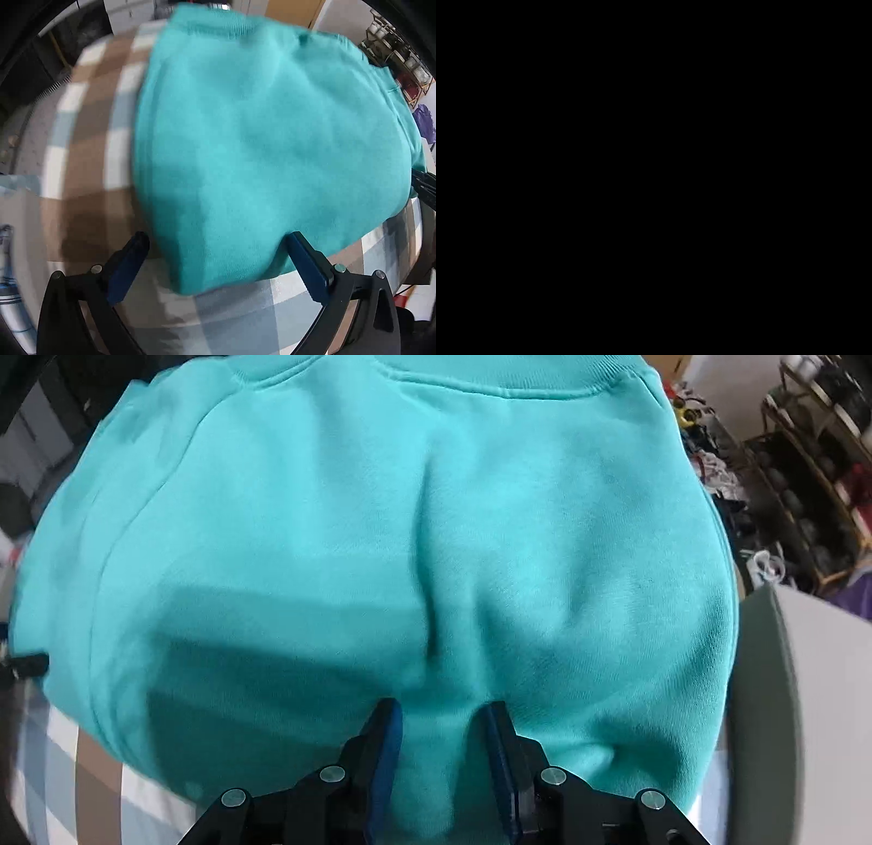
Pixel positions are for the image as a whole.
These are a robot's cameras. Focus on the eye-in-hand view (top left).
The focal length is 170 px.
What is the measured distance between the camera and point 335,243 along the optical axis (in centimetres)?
11.4

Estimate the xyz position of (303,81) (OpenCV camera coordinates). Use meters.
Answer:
(0.088, -0.101, 0.136)

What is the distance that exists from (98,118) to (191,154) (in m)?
0.11

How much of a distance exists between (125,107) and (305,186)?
17.2 centimetres

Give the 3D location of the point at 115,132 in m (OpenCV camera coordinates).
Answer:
(-0.090, -0.041, 0.123)

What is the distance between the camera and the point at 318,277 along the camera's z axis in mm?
60

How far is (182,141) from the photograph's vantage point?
106mm

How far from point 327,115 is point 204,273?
17.7cm

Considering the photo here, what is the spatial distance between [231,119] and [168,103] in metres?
0.05

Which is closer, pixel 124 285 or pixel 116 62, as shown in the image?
pixel 124 285

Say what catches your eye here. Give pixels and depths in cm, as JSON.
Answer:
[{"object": "teal sweatshirt", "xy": [259, 136], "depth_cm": 12.0}]

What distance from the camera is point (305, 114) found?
0.13 meters

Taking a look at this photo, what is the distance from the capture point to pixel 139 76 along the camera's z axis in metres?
0.14

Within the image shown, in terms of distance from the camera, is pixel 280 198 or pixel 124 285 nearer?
pixel 124 285

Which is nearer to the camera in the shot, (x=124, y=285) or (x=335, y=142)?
(x=124, y=285)

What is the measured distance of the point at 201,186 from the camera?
0.10 metres

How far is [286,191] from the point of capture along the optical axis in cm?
11.7

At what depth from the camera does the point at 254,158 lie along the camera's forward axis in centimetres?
11.7
